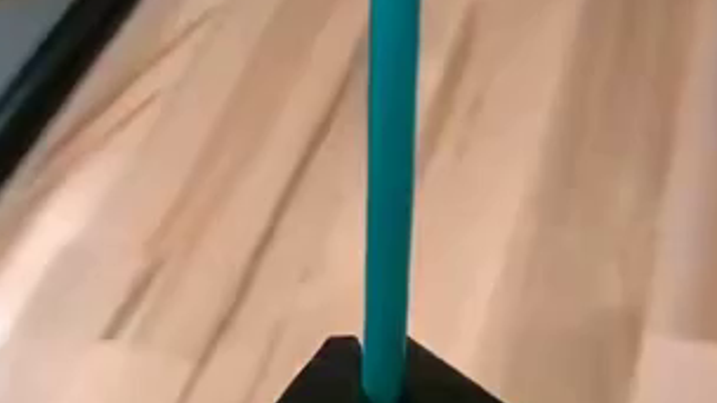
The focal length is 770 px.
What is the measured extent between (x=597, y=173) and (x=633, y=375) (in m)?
0.074

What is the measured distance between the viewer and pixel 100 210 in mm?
311

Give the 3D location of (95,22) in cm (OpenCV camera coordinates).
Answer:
(-13.7, -9.3, 39.0)

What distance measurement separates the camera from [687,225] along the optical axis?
0.790 ft

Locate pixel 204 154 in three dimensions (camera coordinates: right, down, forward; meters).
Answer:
(-0.066, -0.020, 0.318)

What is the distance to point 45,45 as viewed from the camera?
376mm

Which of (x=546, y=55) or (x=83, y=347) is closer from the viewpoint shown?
(x=83, y=347)

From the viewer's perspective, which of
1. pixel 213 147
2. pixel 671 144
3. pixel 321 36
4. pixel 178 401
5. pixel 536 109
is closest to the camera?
pixel 178 401

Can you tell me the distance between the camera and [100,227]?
0.999 ft

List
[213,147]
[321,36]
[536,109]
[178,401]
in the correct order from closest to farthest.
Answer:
[178,401], [536,109], [213,147], [321,36]

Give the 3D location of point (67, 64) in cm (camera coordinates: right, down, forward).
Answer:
(-14.6, -6.9, 37.3)

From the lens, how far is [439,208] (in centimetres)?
26.8

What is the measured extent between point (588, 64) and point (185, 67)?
0.181 m

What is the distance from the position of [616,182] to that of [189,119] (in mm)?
180

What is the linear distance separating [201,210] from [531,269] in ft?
0.420

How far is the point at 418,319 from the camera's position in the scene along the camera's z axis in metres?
0.242

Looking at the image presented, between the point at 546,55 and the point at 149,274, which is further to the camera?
the point at 546,55

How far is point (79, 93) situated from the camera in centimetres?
37.1

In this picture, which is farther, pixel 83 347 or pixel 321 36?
pixel 321 36

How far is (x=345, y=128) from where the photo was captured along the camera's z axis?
0.306m

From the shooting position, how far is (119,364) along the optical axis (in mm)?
257

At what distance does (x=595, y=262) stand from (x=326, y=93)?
5.34 inches

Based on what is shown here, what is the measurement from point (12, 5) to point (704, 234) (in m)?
2.389
